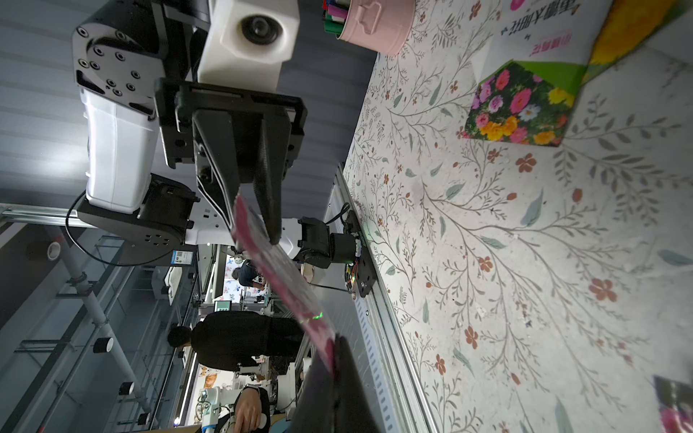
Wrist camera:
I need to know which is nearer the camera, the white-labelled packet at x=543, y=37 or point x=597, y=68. Point x=597, y=68.
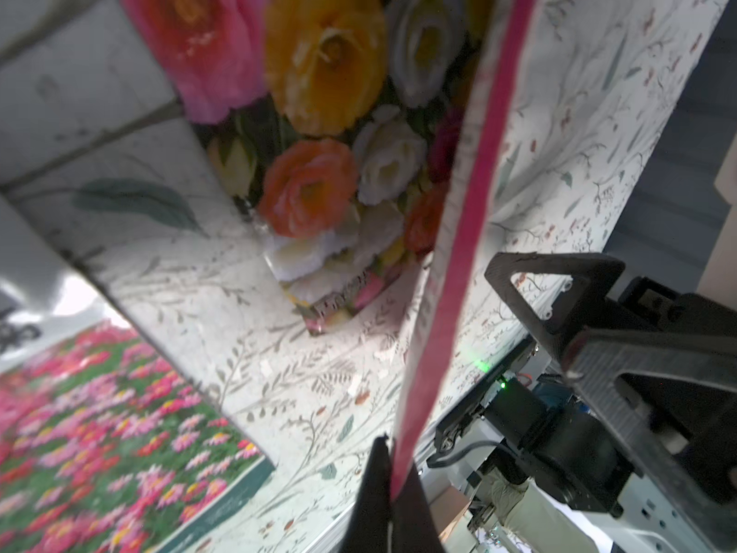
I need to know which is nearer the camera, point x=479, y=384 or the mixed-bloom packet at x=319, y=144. The mixed-bloom packet at x=319, y=144.
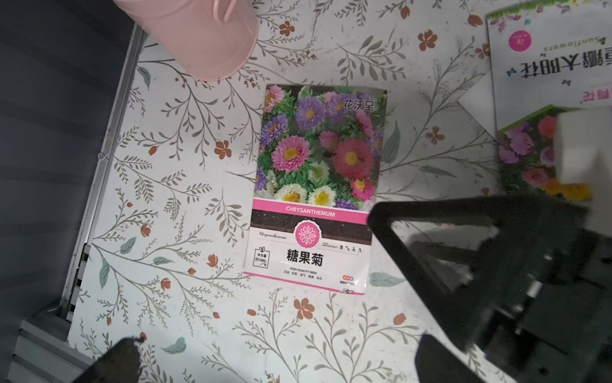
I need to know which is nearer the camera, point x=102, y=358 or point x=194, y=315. Point x=102, y=358.
